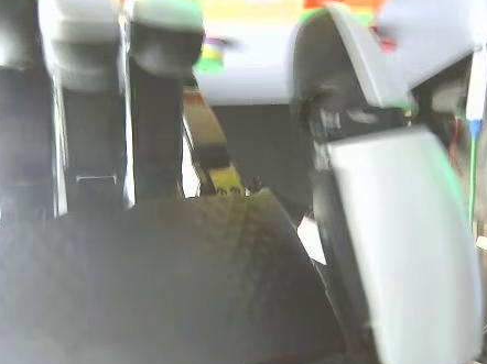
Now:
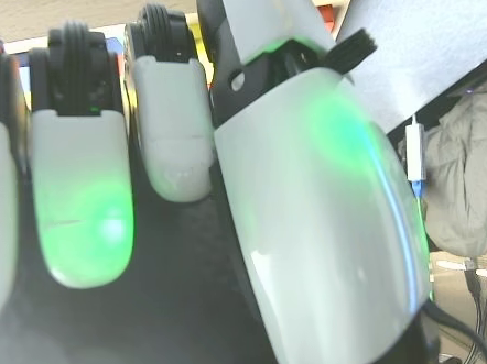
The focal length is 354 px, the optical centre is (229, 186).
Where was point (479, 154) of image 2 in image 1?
out of view
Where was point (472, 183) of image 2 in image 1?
out of view
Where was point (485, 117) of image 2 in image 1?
out of view
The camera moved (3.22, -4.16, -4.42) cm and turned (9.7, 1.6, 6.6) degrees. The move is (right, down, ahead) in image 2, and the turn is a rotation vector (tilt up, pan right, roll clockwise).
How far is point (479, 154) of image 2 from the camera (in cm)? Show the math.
Match in image 1: out of view, so can't triangulate
Depth by eye ≈ 144.2 cm
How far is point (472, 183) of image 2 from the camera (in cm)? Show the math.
Match in image 1: out of view, so can't triangulate
Depth by eye ≈ 147.0 cm
